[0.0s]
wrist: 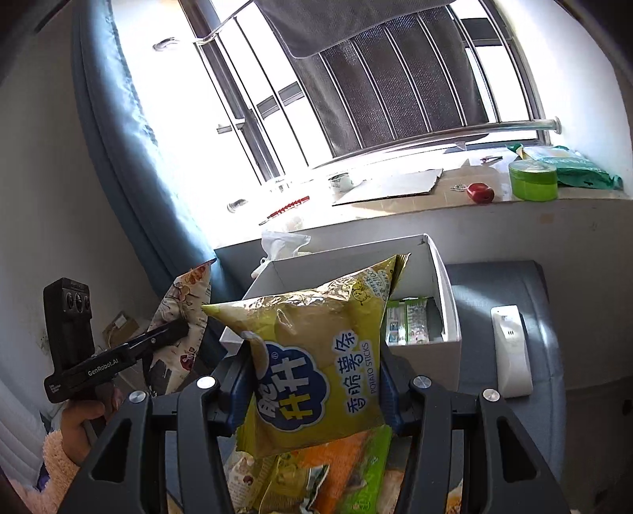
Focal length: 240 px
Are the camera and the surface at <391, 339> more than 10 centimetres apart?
Yes.
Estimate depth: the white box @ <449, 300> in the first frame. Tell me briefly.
Depth: 20.5 centimetres.
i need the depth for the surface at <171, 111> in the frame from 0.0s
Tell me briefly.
Looks like 64.3 centimetres.
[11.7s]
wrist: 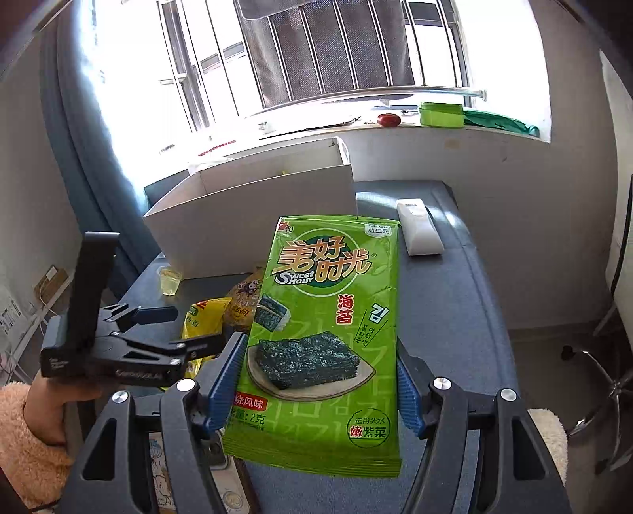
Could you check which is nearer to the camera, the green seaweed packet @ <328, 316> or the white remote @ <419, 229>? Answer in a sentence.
The green seaweed packet sits closer.
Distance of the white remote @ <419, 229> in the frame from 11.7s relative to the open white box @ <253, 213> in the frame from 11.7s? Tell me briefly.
roughly 19.6 centimetres
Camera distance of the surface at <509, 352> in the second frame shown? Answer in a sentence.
The surface at <509, 352> in the second frame shown sits about 15.3 centimetres away.
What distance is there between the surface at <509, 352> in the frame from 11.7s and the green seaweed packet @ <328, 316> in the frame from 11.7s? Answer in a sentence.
It's about 17.9 centimetres.
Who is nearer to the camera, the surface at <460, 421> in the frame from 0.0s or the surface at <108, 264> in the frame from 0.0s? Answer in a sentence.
I'd say the surface at <460, 421> in the frame from 0.0s.
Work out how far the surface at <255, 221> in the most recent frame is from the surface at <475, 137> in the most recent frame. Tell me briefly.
approx 46.7 centimetres
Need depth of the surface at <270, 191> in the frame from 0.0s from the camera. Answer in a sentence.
The depth is 109.0 centimetres.
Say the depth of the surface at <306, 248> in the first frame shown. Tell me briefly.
58.0 centimetres, roughly.
